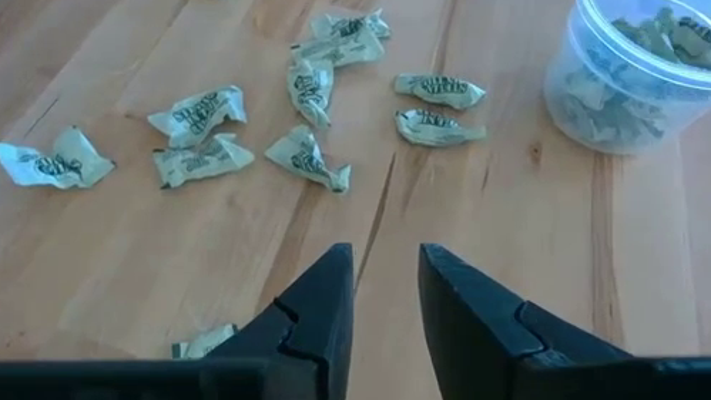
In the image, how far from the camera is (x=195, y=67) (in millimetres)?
299

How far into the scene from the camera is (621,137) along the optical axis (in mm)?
268

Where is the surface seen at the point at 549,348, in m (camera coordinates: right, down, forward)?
(0.025, 0.019, 0.061)

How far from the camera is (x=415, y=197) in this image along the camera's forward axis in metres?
0.263

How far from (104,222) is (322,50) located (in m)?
0.166

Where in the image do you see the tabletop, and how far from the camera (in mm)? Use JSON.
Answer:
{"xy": [27, 51], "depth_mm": 296}

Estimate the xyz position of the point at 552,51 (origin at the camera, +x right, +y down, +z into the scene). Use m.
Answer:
(0.140, -0.105, 0.327)

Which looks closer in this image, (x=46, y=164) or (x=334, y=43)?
(x=46, y=164)

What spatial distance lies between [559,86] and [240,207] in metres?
0.201

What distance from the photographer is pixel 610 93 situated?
0.798 ft

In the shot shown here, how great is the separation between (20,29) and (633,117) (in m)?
0.386

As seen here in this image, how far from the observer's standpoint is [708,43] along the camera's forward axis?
25.3 centimetres

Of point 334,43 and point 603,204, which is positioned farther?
point 334,43

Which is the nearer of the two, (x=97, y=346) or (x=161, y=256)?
(x=97, y=346)

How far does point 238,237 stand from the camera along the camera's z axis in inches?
9.62

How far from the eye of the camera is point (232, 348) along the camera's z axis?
62mm

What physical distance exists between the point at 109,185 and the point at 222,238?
73 millimetres

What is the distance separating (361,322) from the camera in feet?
0.747
